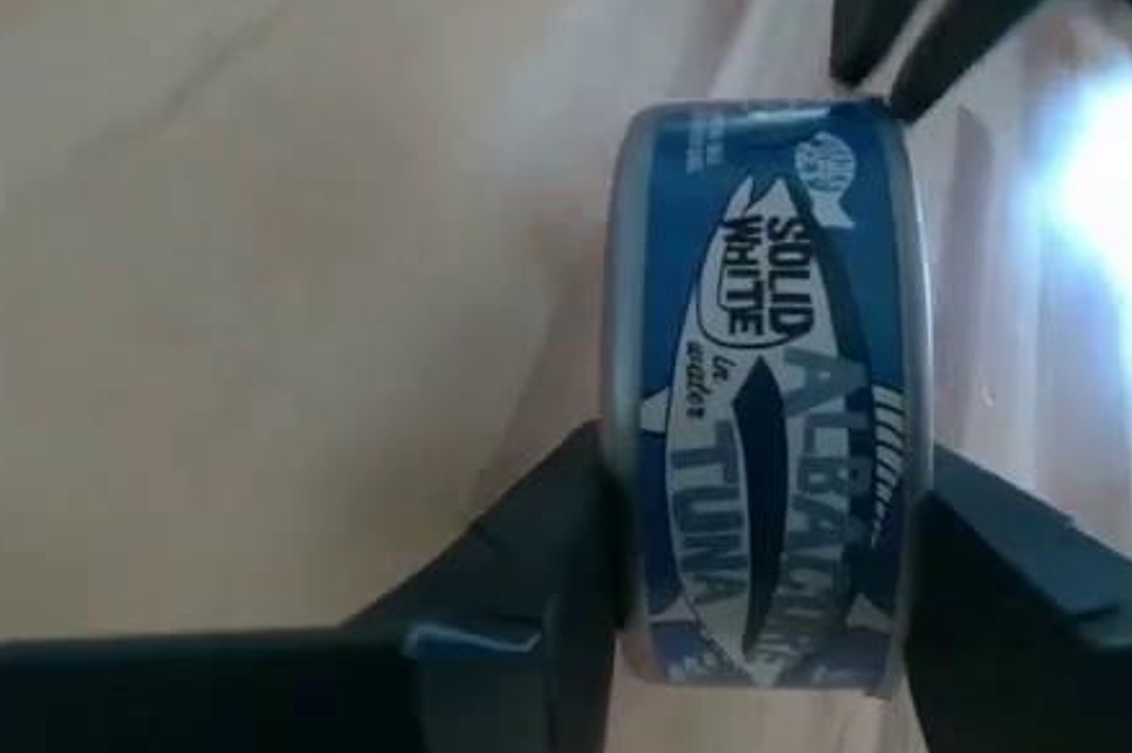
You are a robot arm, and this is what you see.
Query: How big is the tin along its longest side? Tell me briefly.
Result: I'd guess 0.067 m.
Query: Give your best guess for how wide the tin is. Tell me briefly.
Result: I'd estimate 0.033 m.
